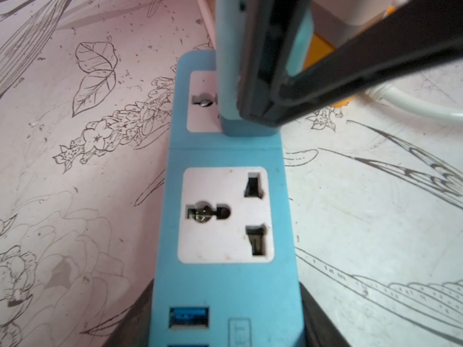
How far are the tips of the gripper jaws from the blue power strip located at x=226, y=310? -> About 1.1 in.
